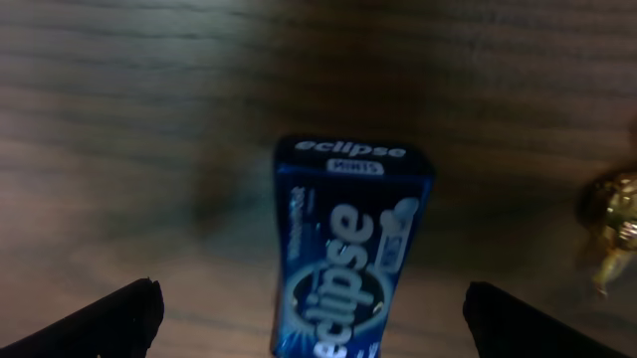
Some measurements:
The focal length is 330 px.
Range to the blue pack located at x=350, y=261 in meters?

The blue pack located at x=350, y=261 sits about 0.090 m away.

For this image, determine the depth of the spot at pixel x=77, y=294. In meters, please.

About 0.131 m.

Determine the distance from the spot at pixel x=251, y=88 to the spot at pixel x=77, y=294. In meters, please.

Estimated: 0.114 m.

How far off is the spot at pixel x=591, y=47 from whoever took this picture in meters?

Around 0.083 m.

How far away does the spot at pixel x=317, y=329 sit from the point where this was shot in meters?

That's 0.101 m.

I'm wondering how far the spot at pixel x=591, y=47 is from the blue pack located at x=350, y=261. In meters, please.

Estimated: 0.084 m.

